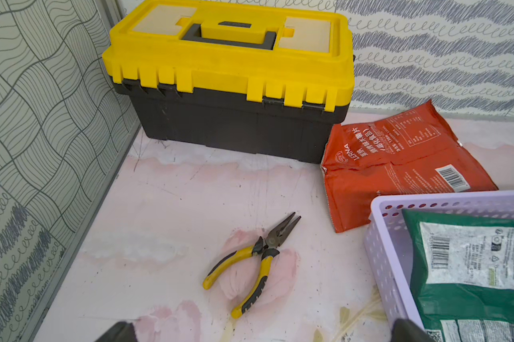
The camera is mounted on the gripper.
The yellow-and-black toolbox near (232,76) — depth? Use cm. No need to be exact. 36
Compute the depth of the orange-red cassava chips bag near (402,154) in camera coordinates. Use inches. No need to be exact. 18
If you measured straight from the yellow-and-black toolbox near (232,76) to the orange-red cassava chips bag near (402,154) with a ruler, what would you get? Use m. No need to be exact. 0.32
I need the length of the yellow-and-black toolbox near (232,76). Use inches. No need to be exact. 14
